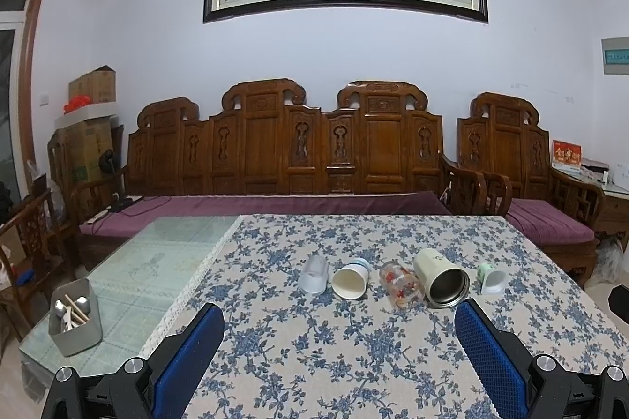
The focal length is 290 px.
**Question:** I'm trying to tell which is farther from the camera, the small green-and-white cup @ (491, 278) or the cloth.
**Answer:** the small green-and-white cup

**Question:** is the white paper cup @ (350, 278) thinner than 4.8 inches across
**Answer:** yes

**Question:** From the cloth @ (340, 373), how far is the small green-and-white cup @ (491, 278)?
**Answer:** 15.9 inches

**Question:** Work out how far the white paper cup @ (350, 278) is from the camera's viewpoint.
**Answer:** 22.6 inches

